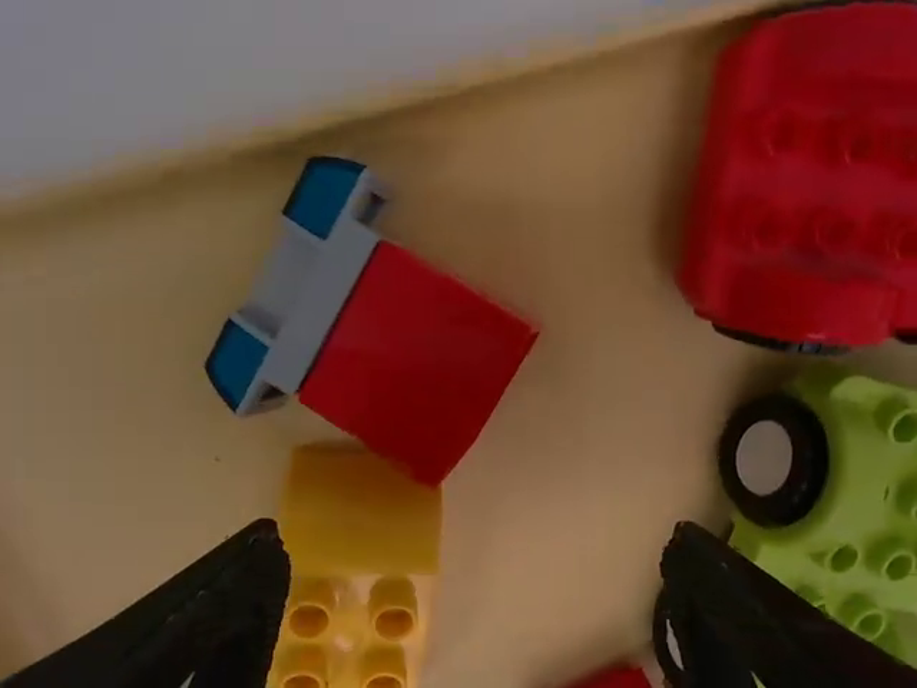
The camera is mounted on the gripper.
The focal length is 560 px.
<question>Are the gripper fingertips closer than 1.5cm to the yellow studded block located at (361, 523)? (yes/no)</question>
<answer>no</answer>
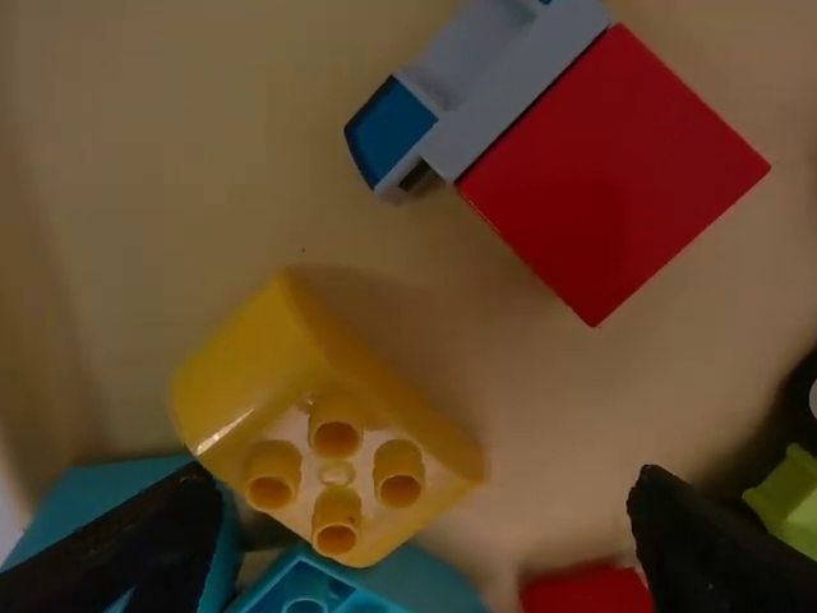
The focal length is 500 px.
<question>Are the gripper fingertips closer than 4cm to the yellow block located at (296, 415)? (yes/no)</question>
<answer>yes</answer>
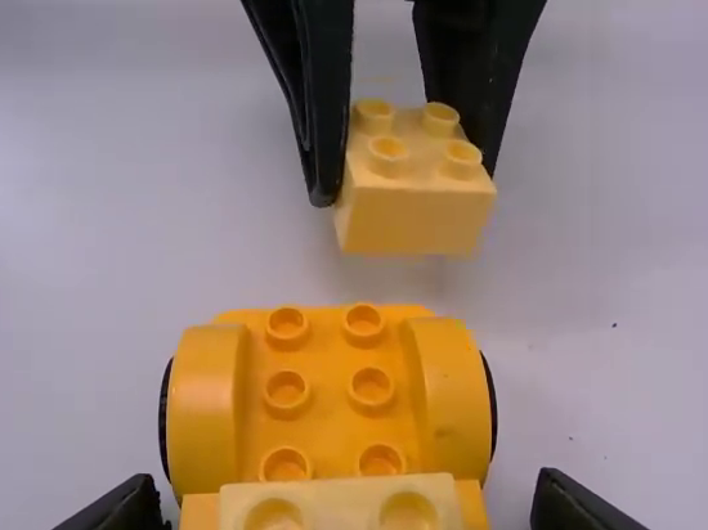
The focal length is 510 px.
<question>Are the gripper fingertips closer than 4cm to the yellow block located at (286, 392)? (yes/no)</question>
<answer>yes</answer>
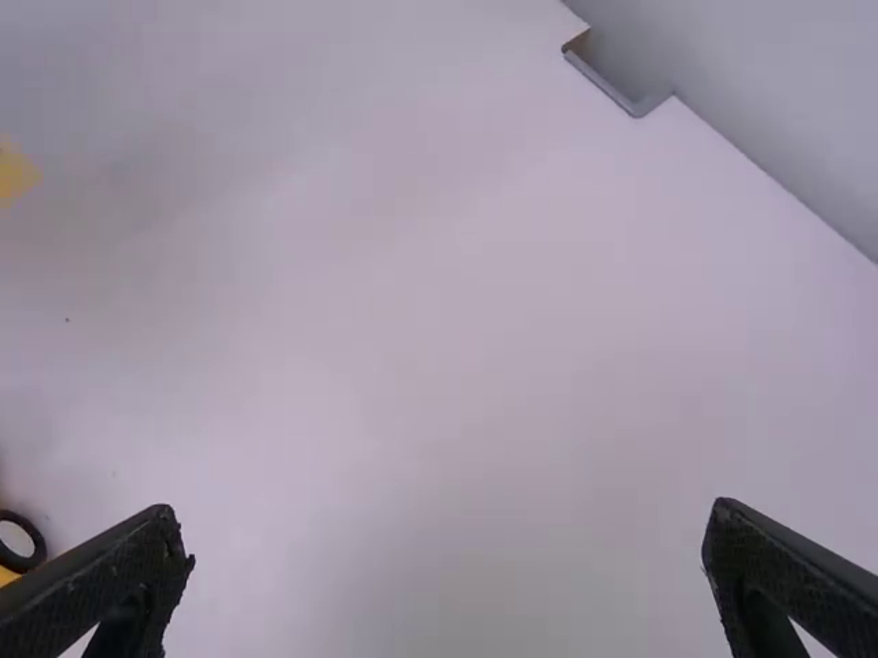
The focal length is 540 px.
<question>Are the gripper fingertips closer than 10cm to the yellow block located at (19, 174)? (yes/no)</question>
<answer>no</answer>
